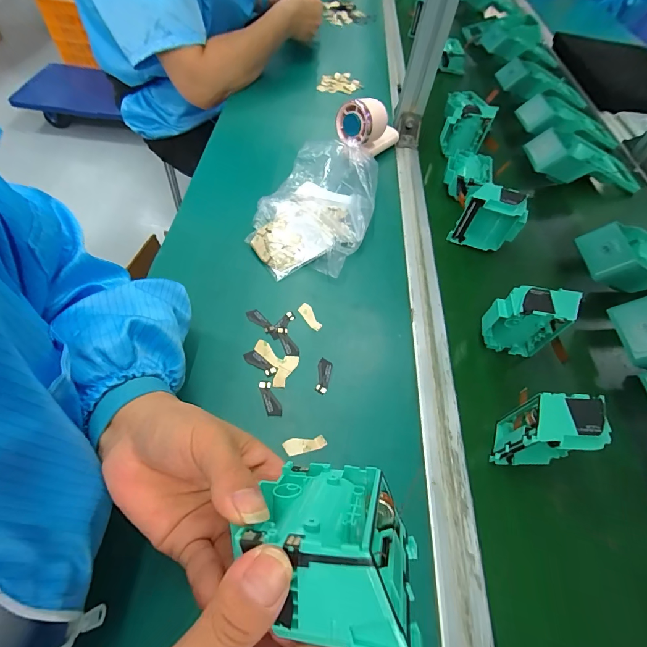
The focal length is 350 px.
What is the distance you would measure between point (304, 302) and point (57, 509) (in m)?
0.271

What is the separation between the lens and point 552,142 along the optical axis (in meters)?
0.568

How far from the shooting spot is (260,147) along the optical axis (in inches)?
24.77

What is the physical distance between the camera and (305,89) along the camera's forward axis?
0.674 meters

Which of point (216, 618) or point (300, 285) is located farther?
point (300, 285)

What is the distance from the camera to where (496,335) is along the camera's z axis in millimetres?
370

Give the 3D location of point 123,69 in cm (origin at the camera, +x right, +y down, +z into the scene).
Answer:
(-40.5, -51.3, 70.8)

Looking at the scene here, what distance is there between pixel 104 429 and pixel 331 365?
0.657 ft

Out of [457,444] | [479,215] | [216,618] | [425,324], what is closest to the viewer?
[216,618]

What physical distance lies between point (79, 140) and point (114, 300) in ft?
6.320

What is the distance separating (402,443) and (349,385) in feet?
0.233

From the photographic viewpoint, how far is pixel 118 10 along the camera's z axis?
551 mm

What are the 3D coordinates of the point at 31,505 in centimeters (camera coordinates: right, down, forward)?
(-13.6, 8.5, 16.4)

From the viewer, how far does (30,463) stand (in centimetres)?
16.3

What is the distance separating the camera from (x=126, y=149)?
1.700m

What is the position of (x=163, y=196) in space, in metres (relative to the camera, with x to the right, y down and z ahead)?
(-0.805, -0.643, 1.766)

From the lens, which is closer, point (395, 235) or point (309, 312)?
point (309, 312)

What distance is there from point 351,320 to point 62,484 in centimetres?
28.0

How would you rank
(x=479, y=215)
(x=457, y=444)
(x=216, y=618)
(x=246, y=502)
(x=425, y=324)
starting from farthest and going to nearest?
(x=479, y=215), (x=425, y=324), (x=457, y=444), (x=246, y=502), (x=216, y=618)

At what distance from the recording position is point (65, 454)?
177 millimetres

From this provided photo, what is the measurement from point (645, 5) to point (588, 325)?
5.633 feet

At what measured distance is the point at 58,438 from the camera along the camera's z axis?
0.175 m

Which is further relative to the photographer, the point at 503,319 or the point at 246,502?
the point at 503,319
